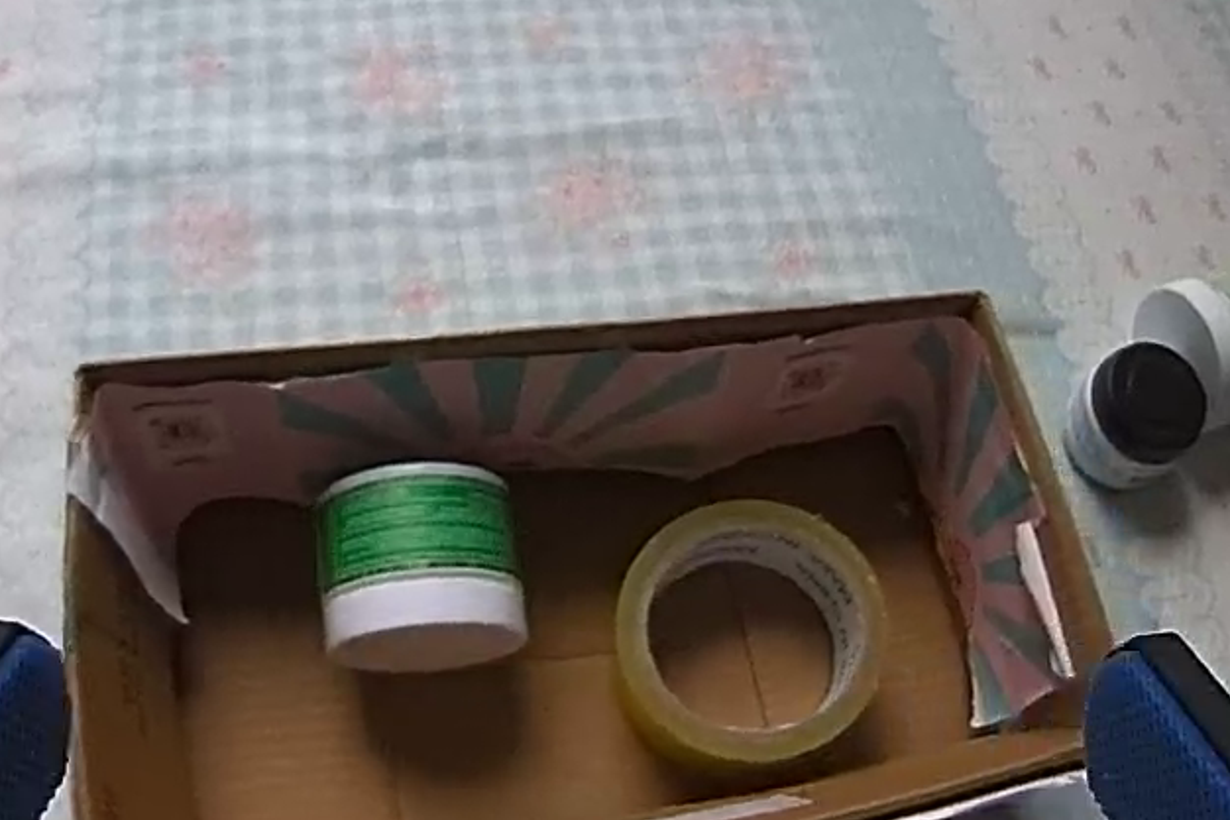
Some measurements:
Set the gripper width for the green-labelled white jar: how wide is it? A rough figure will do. 65 millimetres
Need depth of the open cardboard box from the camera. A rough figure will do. 338 millimetres
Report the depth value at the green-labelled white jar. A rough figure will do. 377 millimetres
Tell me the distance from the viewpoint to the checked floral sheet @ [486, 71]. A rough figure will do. 568 millimetres
